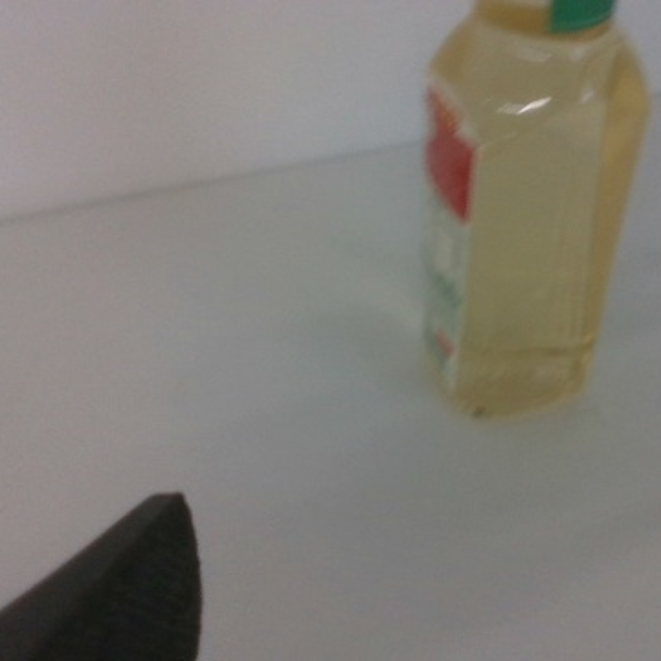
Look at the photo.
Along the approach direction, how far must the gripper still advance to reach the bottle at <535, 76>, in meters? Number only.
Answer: 0.155
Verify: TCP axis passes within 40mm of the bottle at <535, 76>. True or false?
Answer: false
